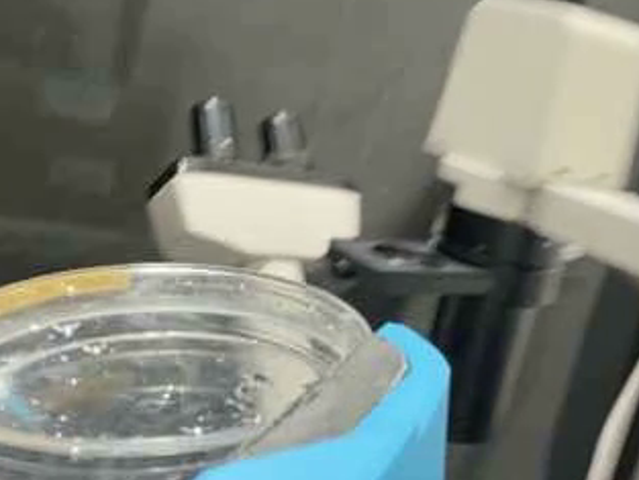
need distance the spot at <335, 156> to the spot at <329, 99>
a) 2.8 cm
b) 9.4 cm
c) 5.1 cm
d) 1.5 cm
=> c
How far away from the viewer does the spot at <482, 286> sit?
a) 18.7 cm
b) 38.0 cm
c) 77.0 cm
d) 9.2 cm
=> b
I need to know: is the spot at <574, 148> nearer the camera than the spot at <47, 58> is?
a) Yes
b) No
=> a
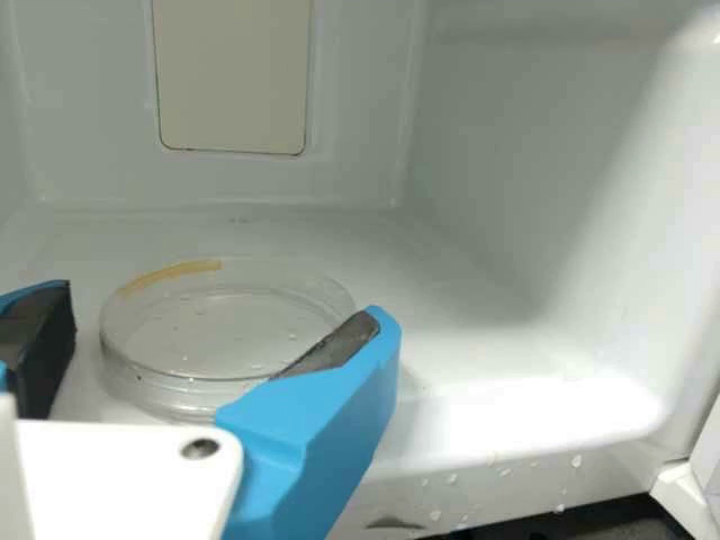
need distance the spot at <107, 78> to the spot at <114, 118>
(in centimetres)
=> 2.4 cm
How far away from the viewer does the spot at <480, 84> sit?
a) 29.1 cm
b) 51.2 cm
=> a
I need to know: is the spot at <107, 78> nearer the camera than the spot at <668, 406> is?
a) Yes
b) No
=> b
